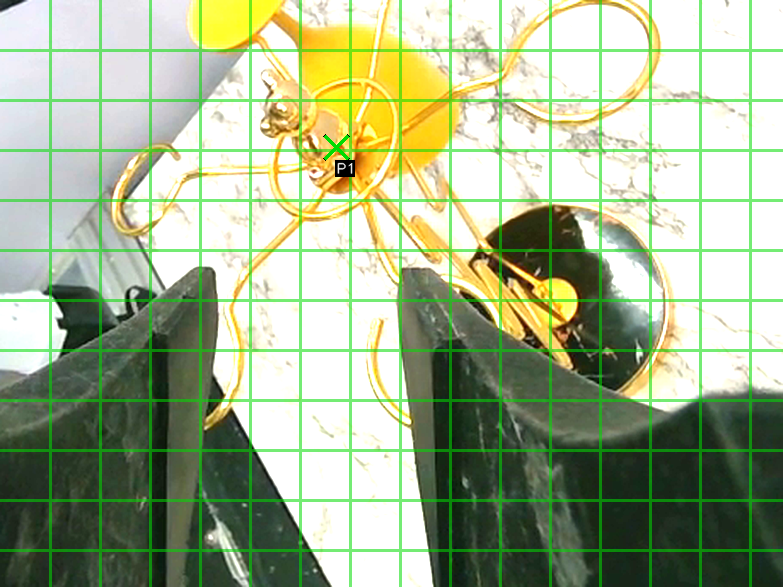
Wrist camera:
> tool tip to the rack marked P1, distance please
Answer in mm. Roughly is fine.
129 millimetres
